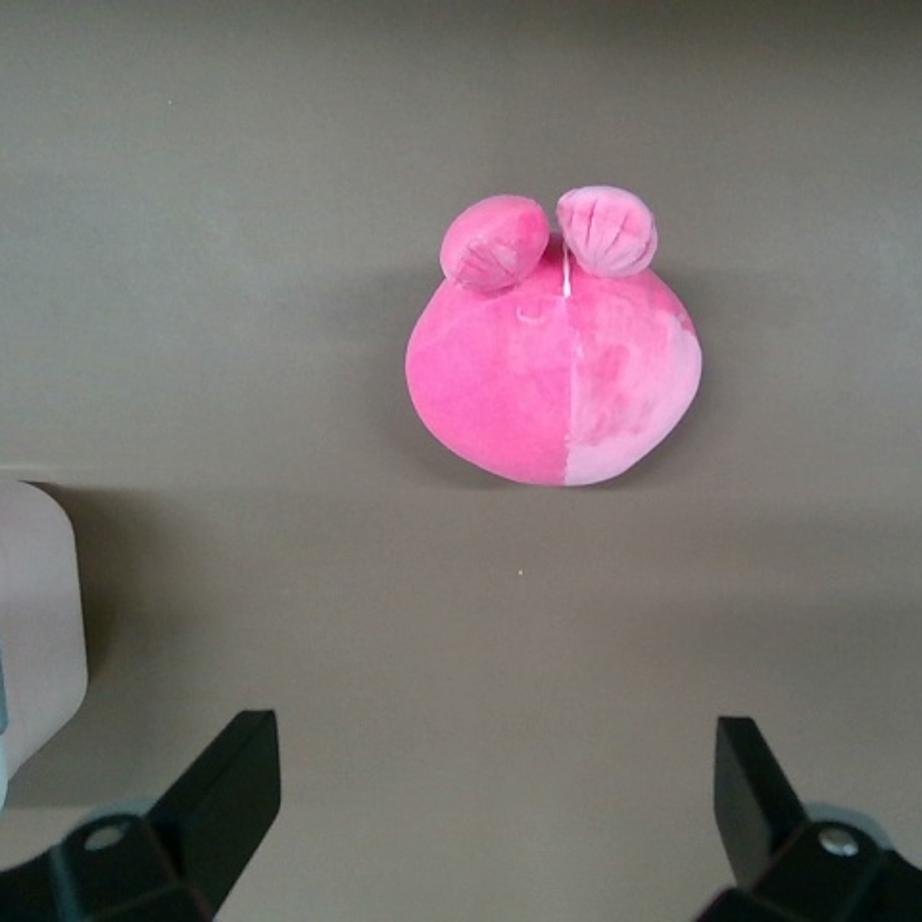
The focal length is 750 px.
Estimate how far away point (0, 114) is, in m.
0.517
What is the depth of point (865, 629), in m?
0.585
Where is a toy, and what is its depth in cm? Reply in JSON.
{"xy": [556, 360], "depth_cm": 41.1}
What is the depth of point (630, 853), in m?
0.606
